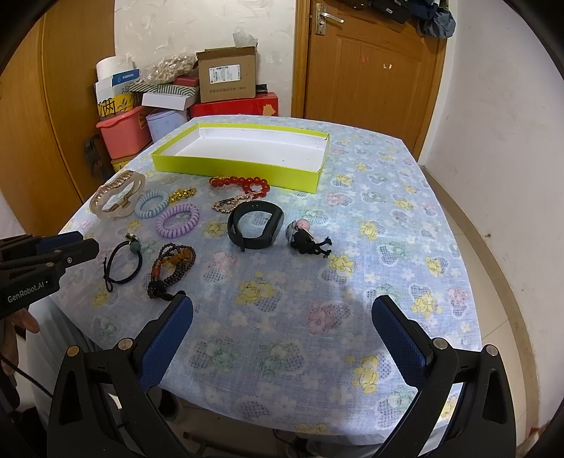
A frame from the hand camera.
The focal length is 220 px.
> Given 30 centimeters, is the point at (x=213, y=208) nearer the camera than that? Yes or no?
yes
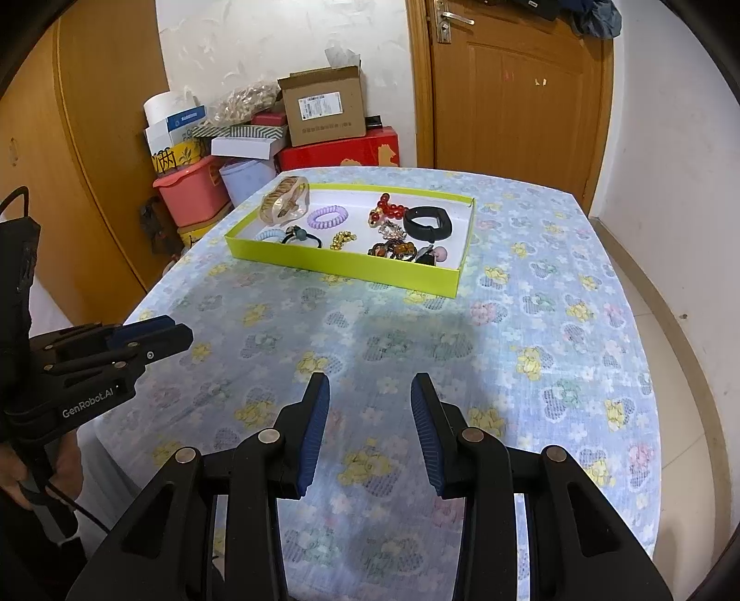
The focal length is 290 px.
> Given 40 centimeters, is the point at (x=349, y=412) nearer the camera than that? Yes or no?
yes
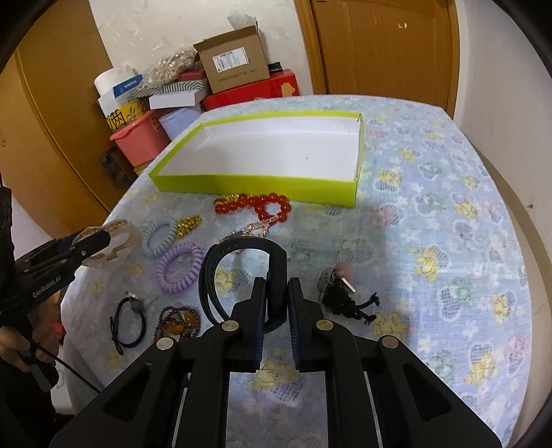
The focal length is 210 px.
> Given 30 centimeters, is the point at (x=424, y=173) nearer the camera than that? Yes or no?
yes
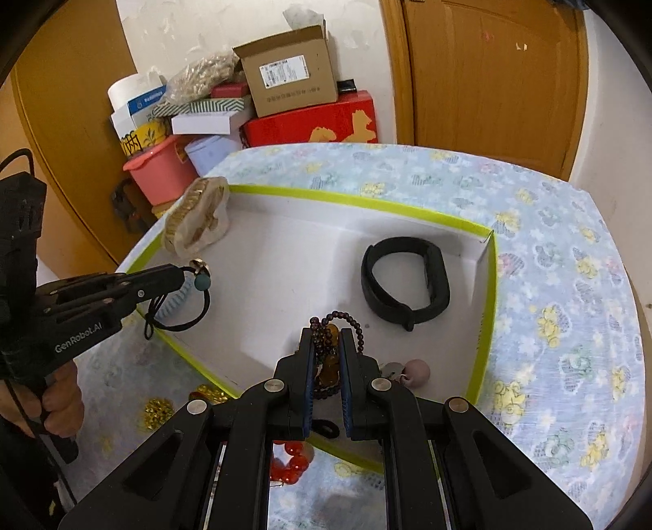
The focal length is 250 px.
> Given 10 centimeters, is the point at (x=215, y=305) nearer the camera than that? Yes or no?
no
